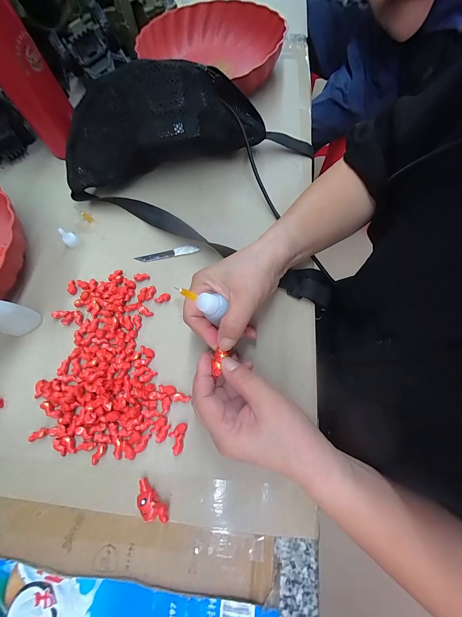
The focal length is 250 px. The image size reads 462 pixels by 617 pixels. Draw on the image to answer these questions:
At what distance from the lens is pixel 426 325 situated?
0.569 feet

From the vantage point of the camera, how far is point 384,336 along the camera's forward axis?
0.669 ft

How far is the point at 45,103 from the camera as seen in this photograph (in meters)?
0.330

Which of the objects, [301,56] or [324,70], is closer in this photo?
[301,56]

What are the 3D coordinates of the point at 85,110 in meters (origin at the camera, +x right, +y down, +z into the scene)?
(-0.170, -0.232, 0.291)

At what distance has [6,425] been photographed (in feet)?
0.828

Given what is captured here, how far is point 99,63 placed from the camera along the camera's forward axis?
344 mm

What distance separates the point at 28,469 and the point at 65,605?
111 mm

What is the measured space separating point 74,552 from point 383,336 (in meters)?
0.317

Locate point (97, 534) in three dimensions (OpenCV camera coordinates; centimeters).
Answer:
(-11.6, 19.6, 21.6)

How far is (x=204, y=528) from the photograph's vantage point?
21.4 centimetres

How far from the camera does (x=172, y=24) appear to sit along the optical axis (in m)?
0.449

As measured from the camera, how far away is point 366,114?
682 millimetres

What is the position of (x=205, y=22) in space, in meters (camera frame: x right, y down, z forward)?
(-0.047, -0.527, 0.458)

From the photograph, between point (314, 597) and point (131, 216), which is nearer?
point (314, 597)

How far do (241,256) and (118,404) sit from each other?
18.6 cm

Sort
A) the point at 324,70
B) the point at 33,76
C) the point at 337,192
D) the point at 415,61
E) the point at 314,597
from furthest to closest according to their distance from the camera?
the point at 324,70 → the point at 415,61 → the point at 33,76 → the point at 337,192 → the point at 314,597

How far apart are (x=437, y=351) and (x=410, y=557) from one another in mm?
151

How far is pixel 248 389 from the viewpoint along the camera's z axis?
198 mm

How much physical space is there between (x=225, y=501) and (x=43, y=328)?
26.8 centimetres

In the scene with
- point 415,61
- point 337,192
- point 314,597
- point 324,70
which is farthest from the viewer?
point 324,70
